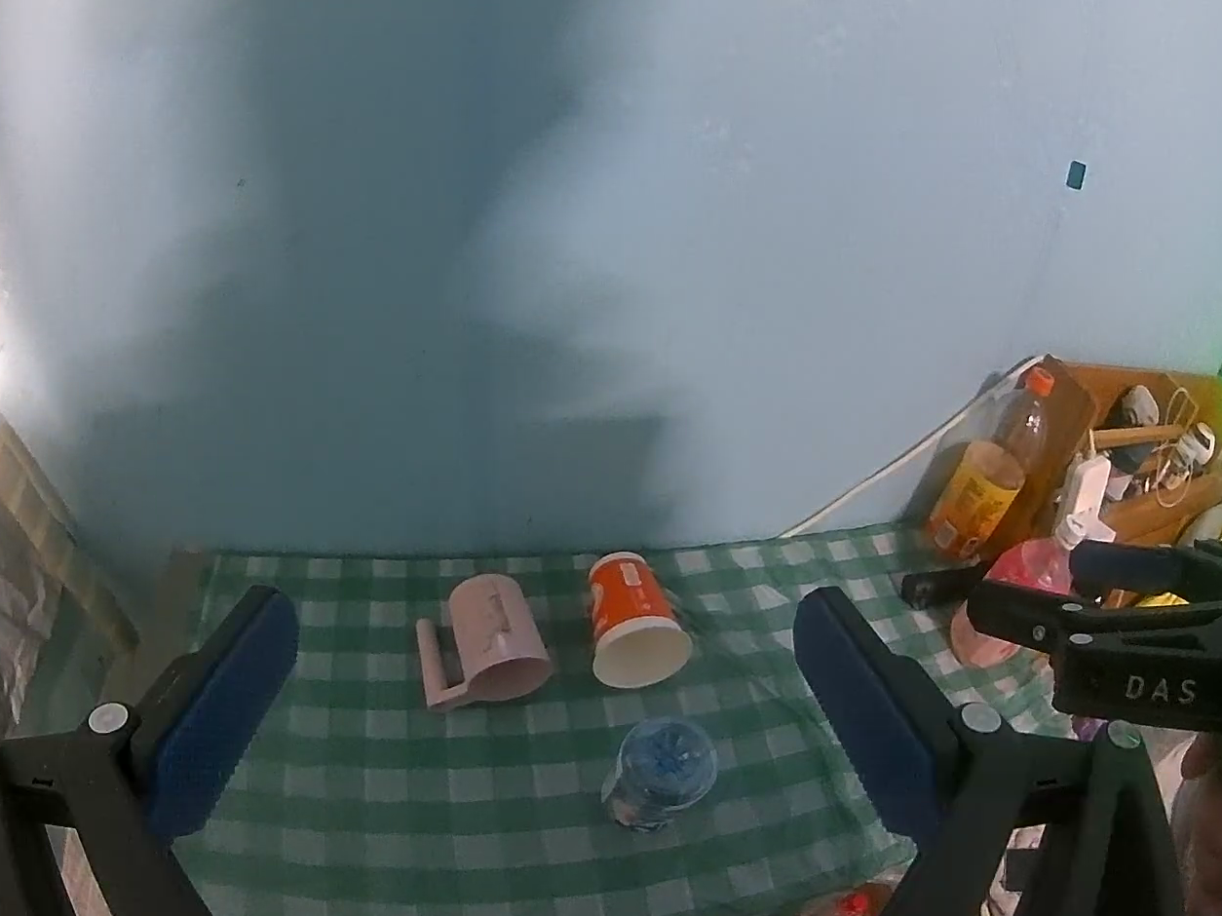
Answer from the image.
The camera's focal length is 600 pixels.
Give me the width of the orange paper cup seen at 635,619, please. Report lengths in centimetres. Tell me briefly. Probably around 7.4 centimetres.
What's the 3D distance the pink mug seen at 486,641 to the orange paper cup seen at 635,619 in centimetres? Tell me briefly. Close to 12.5 centimetres.
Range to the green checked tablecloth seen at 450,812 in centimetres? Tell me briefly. About 39.9 centimetres.
